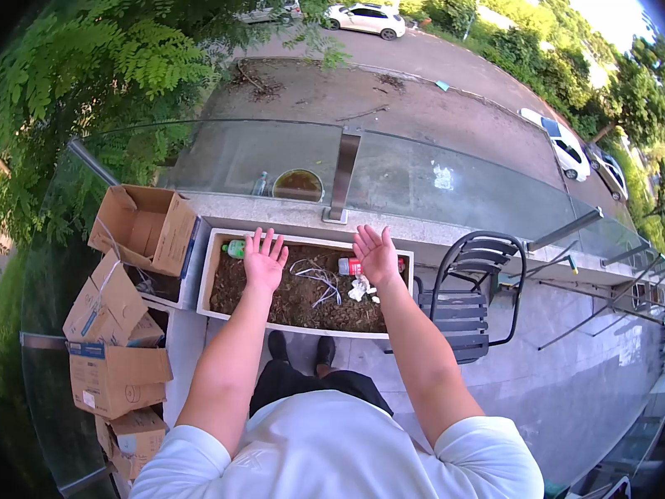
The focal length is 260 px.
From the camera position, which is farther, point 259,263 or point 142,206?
point 142,206

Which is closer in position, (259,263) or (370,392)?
(259,263)

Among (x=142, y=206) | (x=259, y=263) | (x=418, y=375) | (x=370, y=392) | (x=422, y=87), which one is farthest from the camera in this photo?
(x=422, y=87)

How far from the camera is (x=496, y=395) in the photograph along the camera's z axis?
1413 mm

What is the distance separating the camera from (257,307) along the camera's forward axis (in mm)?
494

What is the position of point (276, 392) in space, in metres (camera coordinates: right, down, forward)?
(-0.153, 0.388, 0.605)

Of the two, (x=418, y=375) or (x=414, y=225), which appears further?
(x=414, y=225)

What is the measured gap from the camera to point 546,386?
134.5 centimetres

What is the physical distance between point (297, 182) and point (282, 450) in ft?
4.45

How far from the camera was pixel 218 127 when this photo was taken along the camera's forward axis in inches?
65.05

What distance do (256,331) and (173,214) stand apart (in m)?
0.72

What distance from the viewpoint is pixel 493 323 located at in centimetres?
158.9

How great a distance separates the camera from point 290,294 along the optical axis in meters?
1.25

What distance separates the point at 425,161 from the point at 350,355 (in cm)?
163.9

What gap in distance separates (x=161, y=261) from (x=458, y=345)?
4.677 ft

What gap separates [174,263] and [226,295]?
13.60 inches

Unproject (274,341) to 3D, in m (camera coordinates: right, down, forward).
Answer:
(-0.340, 0.535, 1.402)

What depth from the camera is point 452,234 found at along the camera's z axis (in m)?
1.25

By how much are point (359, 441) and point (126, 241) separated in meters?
1.47

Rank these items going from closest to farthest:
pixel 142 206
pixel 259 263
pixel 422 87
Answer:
pixel 259 263
pixel 142 206
pixel 422 87

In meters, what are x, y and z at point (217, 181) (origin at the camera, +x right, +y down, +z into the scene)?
(-0.760, -0.446, 1.527)

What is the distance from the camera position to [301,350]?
1446mm

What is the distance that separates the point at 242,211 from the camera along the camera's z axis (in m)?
1.17
